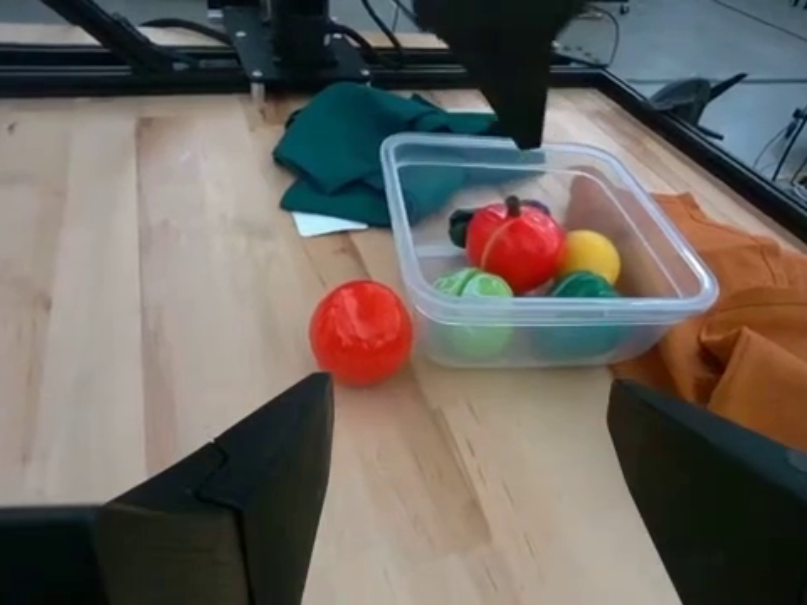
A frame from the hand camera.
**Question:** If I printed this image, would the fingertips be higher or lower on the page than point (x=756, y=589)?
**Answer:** higher

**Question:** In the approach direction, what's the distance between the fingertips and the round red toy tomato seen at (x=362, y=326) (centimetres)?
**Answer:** 15.8 centimetres

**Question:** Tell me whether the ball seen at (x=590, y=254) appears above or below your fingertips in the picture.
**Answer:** above

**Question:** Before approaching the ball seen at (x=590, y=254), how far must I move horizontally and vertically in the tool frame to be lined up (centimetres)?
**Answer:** 9.8 centimetres right and 3.4 centimetres down

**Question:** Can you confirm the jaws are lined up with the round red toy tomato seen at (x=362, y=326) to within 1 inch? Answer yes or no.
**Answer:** no

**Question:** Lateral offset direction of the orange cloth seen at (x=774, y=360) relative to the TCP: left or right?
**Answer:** right

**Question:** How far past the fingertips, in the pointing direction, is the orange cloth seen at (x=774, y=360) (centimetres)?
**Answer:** 13.9 centimetres

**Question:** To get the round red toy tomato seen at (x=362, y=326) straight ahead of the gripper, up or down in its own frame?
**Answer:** down

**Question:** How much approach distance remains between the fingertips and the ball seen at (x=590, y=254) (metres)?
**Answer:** 0.238 metres

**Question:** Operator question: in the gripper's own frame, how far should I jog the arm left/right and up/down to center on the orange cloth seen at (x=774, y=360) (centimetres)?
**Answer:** 16.0 centimetres right and 5.9 centimetres down

